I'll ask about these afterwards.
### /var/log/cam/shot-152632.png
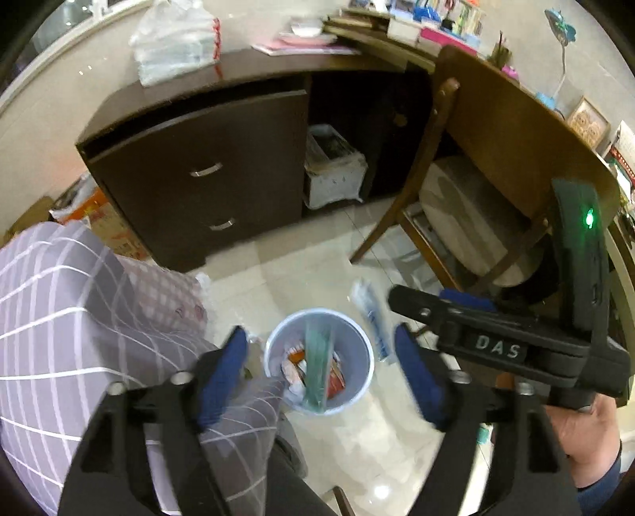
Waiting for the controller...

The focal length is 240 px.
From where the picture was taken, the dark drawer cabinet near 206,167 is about 54.8cm away.
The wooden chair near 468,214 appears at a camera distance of 56.0cm.
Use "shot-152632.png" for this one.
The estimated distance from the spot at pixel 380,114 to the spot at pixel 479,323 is 82.8cm.
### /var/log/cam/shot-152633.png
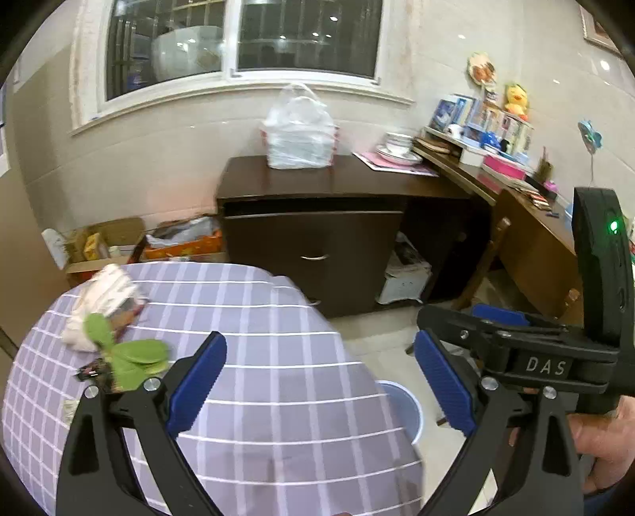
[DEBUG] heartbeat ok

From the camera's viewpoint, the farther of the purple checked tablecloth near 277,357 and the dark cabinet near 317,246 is the dark cabinet.
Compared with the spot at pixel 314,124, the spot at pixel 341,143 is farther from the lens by 27.9cm.
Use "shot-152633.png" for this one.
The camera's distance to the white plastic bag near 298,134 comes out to 72.3cm.
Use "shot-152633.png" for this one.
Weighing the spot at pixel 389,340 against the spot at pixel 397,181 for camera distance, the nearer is the spot at pixel 397,181.
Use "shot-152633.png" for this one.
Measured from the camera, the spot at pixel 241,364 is 21.9cm away.
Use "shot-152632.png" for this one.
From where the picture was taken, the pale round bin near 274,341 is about 53.2cm away.
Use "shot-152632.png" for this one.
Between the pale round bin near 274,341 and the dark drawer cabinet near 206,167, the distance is 46.8cm.
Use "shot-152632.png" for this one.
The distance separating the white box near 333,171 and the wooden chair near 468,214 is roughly 49.1cm.
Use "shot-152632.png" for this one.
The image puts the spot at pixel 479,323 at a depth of 9.8cm.
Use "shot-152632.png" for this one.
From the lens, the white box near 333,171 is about 83.8cm away.
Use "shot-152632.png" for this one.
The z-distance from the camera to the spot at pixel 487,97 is 24.8cm.
